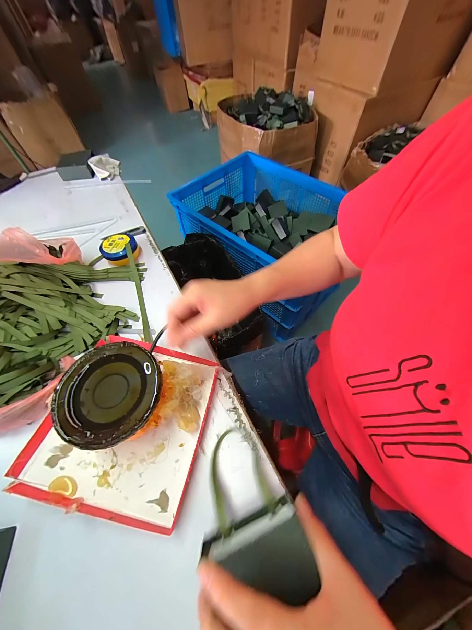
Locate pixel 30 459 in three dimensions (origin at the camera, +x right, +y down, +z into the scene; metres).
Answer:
(-0.251, 0.177, 0.267)

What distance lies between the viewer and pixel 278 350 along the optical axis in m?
0.517

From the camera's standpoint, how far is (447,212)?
0.168 m

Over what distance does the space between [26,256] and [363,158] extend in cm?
154.2

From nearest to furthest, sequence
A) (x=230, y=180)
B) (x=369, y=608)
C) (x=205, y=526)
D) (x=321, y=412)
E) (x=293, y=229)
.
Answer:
(x=369, y=608) → (x=205, y=526) → (x=321, y=412) → (x=293, y=229) → (x=230, y=180)

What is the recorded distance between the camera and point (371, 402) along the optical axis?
0.739ft

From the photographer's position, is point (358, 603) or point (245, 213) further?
point (245, 213)

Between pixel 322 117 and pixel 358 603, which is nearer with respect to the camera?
pixel 358 603

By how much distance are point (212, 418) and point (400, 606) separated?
45.9 cm

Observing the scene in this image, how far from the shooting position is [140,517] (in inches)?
9.71

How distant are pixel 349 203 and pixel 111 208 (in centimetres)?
61.5

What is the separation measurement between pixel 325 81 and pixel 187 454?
6.974 ft

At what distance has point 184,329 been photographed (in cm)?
26.8

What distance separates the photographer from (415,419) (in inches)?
7.52

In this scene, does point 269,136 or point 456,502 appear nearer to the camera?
point 456,502

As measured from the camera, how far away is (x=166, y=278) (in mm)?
444

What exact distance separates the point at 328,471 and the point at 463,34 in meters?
2.350

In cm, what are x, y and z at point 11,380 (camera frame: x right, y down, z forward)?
(-31.6, 9.2, 30.8)

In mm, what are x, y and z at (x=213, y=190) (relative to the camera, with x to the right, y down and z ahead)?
(-119, -652, 1142)

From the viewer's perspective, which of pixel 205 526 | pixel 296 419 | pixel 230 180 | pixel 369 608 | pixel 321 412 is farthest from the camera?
pixel 230 180

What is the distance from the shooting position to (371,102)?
124.7cm

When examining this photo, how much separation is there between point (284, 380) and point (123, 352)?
0.329 metres

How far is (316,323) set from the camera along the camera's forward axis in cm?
118.8
